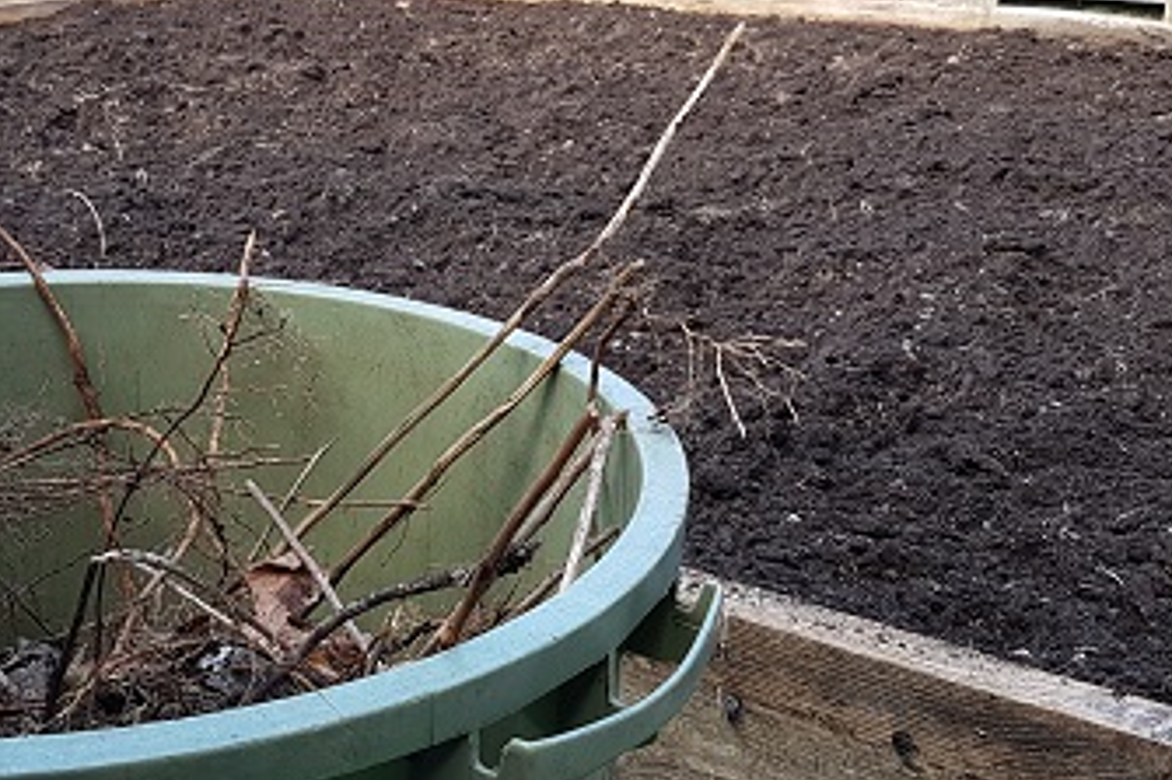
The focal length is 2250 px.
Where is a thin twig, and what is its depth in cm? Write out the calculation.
Position in the image: (540, 288)
Endpoints: (309, 529), (743, 22)
Apparent span = √((743 - 309)² + (529 - 22)²) = 667 px
Real span ≈ 32.8 cm
Distance = focal length · real span / apparent span = 2250 · 32.8 / 667 = 110.6 cm
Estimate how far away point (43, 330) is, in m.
1.197
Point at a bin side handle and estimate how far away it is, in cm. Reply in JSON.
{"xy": [579, 750], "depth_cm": 79.9}
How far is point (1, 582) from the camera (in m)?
1.253
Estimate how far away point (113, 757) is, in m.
0.724
